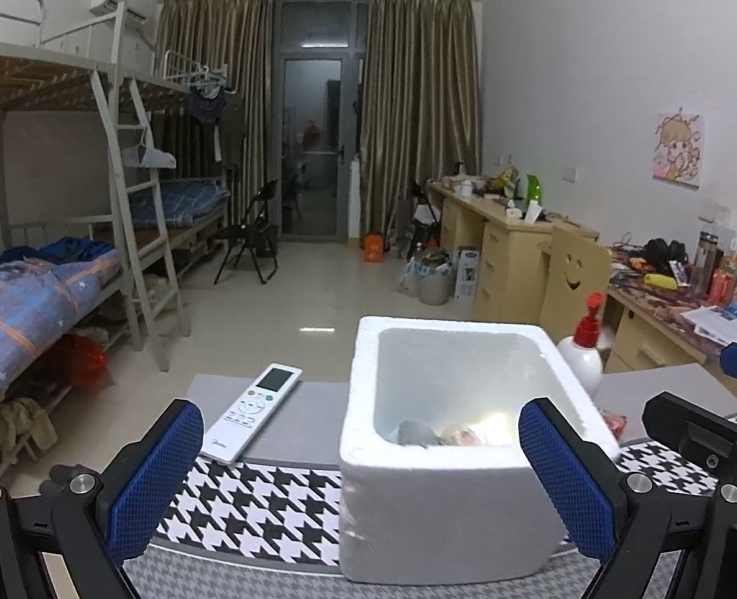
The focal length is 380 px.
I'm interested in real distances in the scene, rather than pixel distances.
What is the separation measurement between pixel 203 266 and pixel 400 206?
1836mm

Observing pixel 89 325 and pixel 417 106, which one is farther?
pixel 417 106

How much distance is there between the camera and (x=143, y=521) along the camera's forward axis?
67 millimetres

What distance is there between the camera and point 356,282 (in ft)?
9.787

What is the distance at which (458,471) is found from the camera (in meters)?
0.186

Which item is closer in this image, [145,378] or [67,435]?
[67,435]

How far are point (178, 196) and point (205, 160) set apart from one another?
636mm

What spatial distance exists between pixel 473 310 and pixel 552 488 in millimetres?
2313

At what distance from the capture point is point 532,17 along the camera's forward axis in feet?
7.005

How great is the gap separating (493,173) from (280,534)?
350.6 centimetres

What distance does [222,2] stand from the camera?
9.089 ft

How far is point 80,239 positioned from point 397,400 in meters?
1.808

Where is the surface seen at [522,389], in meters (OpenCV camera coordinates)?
(0.142, 0.083, 0.325)

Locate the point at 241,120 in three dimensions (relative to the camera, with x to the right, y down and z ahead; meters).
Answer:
(-1.183, -1.666, 3.160)

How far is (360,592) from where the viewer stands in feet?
0.796

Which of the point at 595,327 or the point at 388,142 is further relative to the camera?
the point at 388,142

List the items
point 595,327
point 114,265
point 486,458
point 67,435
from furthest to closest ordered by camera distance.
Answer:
point 114,265
point 67,435
point 595,327
point 486,458

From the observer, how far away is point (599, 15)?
55.23 inches

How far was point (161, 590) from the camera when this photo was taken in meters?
0.211

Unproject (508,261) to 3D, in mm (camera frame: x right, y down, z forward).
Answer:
(691, -183, 1802)

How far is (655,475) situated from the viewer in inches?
13.16

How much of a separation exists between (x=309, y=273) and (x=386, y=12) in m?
2.676

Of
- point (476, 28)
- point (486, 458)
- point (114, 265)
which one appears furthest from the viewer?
point (476, 28)
